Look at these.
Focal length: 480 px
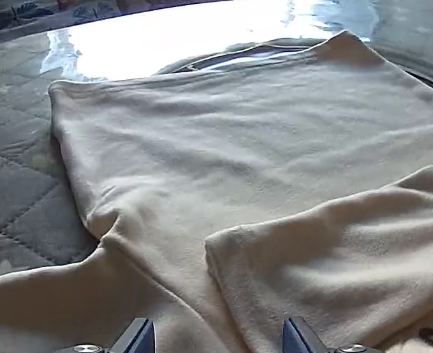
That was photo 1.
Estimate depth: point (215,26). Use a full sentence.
Point (215,26) appears at a camera distance of 53.0 cm.
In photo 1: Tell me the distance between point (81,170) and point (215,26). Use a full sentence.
As the crow flies, point (81,170) to point (215,26) is 31.4 cm.
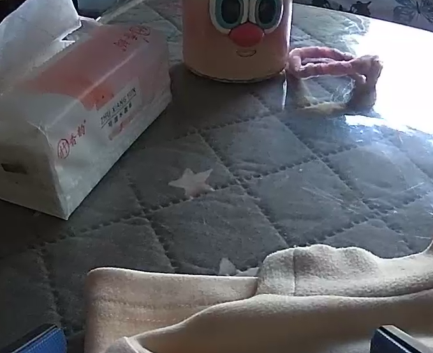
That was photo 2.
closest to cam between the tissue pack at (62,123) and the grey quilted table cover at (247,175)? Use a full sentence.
Looking at the tissue pack at (62,123) and the grey quilted table cover at (247,175), the camera sits closer to the tissue pack.
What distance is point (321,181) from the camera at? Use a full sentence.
The camera depth at point (321,181) is 26.1 cm.
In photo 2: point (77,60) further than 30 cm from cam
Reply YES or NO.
NO.
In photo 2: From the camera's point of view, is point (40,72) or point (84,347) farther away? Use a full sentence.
Of point (84,347) and point (40,72), the one farther from the camera is point (40,72).
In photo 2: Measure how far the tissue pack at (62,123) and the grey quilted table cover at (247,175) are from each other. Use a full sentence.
The distance from the tissue pack at (62,123) to the grey quilted table cover at (247,175) is 10.5 cm.
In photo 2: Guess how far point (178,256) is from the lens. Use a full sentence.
The picture puts point (178,256) at a depth of 21.5 cm.
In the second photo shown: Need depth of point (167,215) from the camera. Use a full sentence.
From where the picture was taken, point (167,215) is about 23.6 cm away.
